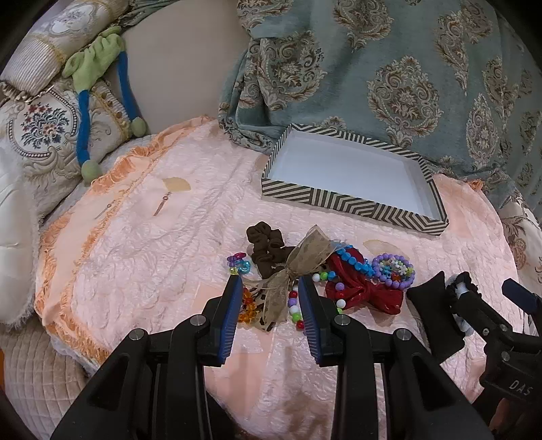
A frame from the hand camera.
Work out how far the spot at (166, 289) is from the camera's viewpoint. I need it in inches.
8.3 inches.
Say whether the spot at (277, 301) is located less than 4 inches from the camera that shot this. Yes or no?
No.
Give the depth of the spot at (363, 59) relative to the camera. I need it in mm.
346 millimetres.
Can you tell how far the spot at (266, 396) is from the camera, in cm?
14.7 centimetres.
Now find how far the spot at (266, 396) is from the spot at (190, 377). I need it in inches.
6.0 inches.
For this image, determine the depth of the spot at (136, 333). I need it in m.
0.062 metres.
